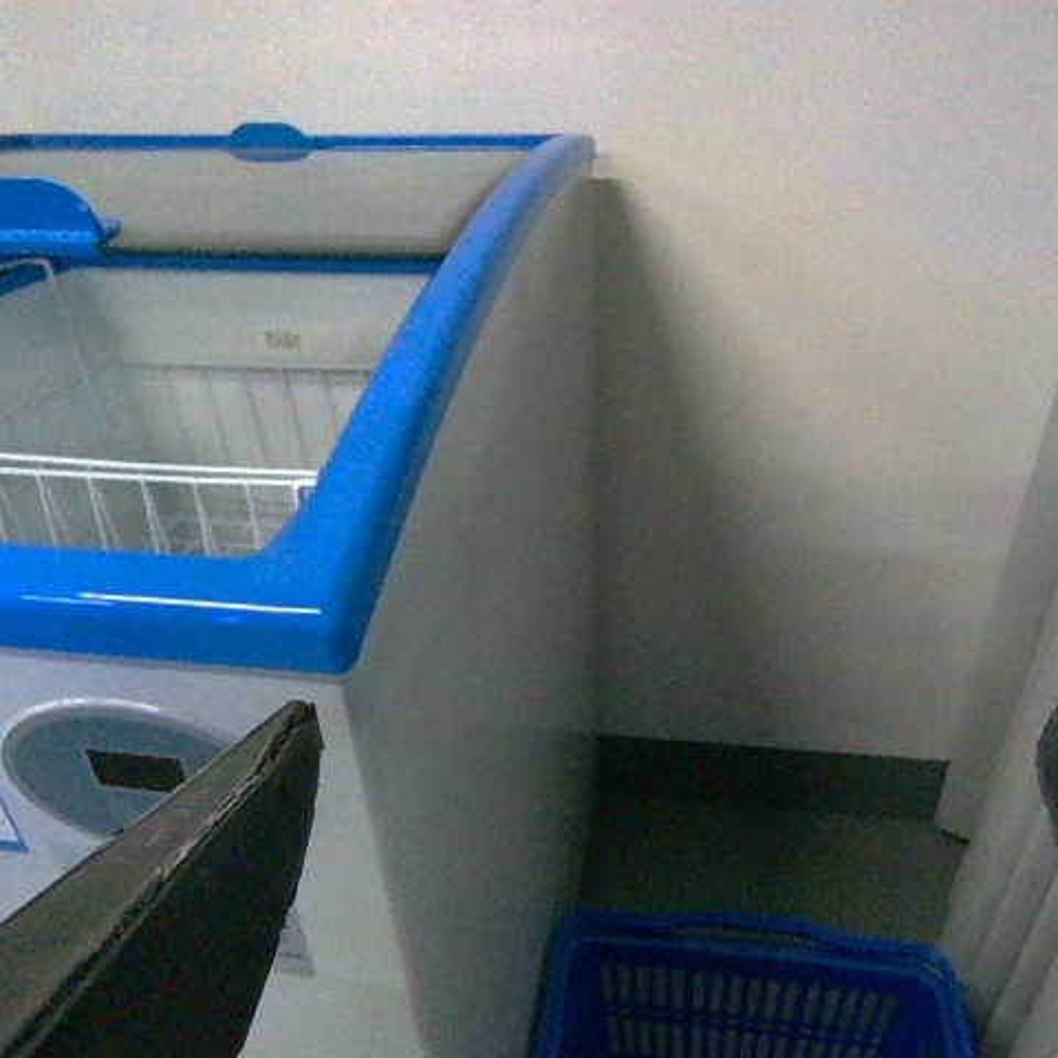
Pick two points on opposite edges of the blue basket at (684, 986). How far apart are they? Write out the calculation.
True span ~ 31.8 cm
Opposite edges: (547, 985), (955, 985)
Apparent span = 955 - 547 = 408 px
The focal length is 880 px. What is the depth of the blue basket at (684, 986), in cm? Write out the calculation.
Distance from the camera = focal length * true span / apparent span = 880 * 31.8 / 408 = 68.6 cm
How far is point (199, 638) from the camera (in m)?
0.270
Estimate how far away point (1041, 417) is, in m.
0.778
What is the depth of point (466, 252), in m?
0.442
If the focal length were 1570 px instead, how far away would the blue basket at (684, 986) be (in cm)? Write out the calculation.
Distance from the camera = focal length * true span / apparent span = 1570 * 31.8 / 408 = 122.4 cm
